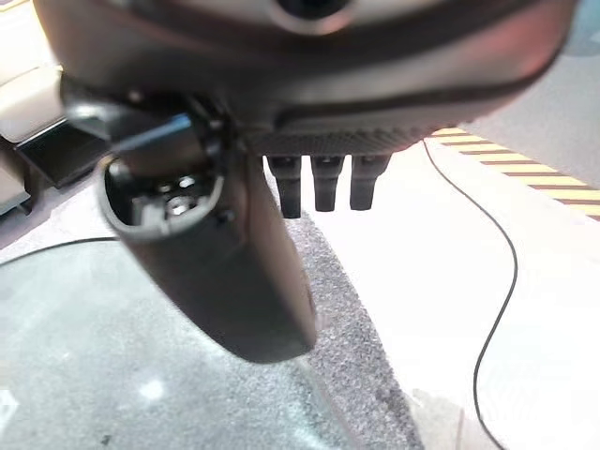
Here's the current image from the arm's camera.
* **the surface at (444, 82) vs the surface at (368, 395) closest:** The surface at (444, 82).
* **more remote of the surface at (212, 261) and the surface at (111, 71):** The surface at (212, 261).
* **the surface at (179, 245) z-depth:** 63 mm.
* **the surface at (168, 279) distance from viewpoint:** 70 mm.
